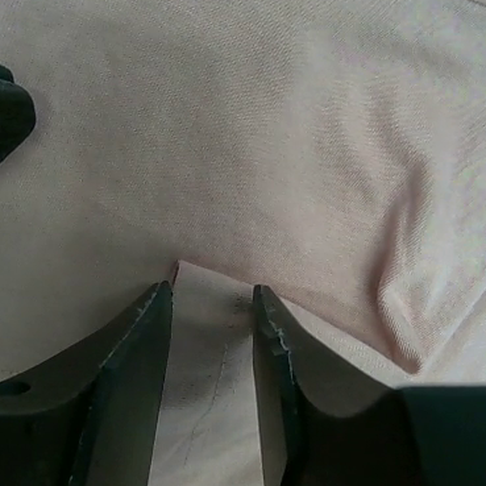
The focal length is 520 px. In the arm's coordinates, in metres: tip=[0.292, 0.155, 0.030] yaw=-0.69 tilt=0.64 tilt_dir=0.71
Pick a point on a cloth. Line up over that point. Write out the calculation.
Cloth: at (377, 117)
Where the gripper would land: (207, 286)
Gap right in the image ≈ 0.050 m
Gap up in the image ≈ 0.051 m
Image right, in the arm's axes = (cos(yaw), sin(yaw)) = (cos(-0.69), sin(-0.69)) = (0.771, -0.637)
Image up, in the arm's axes = (-sin(yaw), cos(yaw)) = (0.637, 0.771)
Move = gap right × image right + gap up × image up = 0.050 × (0.771, -0.637) + 0.051 × (0.637, 0.771) = (0.071, 0.007) m
New position = tip + move = (0.292, 0.155) + (0.071, 0.007) = (0.363, 0.162) m
Distance to move = √(0.071² + 0.007²) = 0.071 m
Lined up already (within 0.02 m)? 0.071 ≥ 0.02, so no
